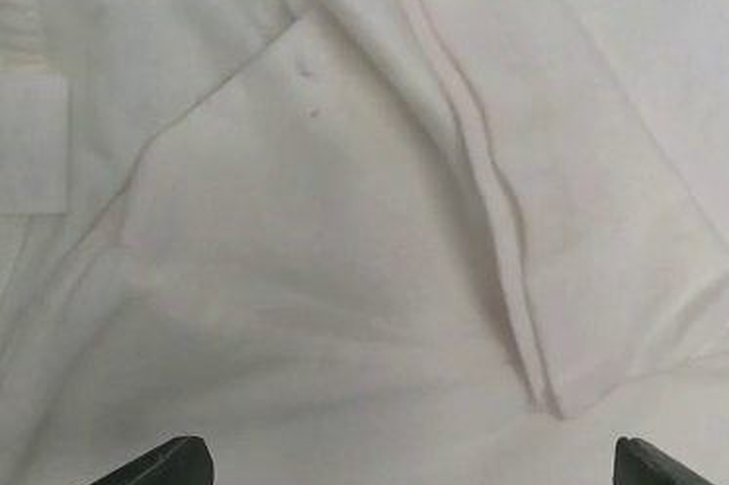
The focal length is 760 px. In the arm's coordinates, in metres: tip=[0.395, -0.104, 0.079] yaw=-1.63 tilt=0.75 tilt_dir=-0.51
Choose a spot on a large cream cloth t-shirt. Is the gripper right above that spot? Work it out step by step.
Large cream cloth t-shirt: pixel (405, 175)
Where the gripper would land: (324, 376)
Offset right in the image ≈ 0.024 m
Offset up in the image ≈ 0.055 m
Image right, in the arm's axes = (cos(yaw), sin(yaw)) = (cos(-1.63), sin(-1.63)) = (-0.059, -0.998)
Image up, in the arm's axes = (-sin(yaw), cos(yaw)) = (0.998, -0.059)
Move = offset right × image right + offset up × image up = 0.024 × (-0.059, -0.998) + 0.055 × (0.998, -0.059) = (0.053, -0.027) m
Goal = tip + move = (0.395, -0.104) + (0.053, -0.027) = (0.448, -0.131) m
Distance to move = √(0.053² + (-0.027)²) = 0.059 m
Lined up (within 0.02 m)? 0.059 ≥ 0.02, so no
